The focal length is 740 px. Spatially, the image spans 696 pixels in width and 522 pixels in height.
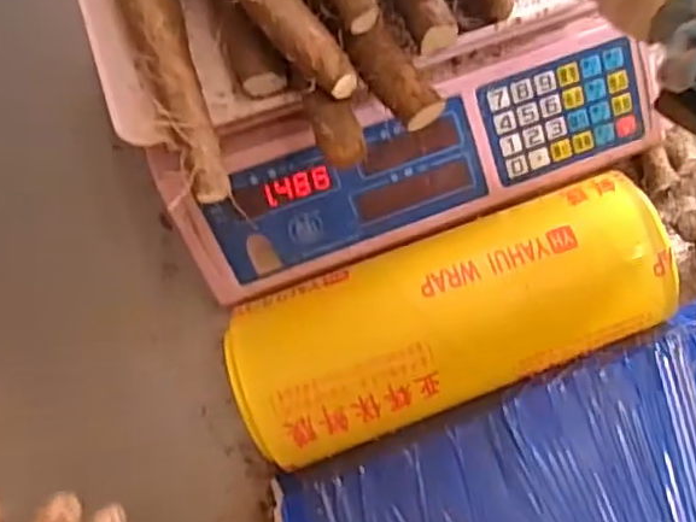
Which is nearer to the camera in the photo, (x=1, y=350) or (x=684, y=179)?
(x=684, y=179)

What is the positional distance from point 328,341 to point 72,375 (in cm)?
34.2

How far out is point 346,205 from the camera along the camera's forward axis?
50.7 cm

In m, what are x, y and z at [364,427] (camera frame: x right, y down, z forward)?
(0.013, 0.096, 0.446)

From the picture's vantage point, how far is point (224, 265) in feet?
1.694

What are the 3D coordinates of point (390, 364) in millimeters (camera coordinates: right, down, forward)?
(26, 59, 431)

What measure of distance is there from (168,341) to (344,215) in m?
0.153

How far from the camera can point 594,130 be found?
1.644 ft

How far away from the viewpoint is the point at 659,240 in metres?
0.414

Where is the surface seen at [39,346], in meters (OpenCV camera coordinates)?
(-0.247, 0.069, 0.694)

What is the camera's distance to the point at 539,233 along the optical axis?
43.4cm

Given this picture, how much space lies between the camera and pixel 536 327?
436 mm

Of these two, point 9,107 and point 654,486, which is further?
point 9,107

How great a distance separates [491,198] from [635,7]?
211 mm

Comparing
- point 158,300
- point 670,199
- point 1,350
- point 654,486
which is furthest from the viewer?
point 1,350

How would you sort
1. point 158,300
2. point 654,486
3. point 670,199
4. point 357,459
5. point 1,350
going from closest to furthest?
point 654,486 < point 357,459 < point 670,199 < point 158,300 < point 1,350

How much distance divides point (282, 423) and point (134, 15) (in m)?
0.243

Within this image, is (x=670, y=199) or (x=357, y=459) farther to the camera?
(x=670, y=199)

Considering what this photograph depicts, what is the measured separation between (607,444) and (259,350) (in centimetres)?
21.1

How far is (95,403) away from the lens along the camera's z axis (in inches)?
27.38

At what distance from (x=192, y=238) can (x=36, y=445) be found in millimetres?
263

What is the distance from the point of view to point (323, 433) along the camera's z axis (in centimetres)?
44.4

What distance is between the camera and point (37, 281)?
703mm
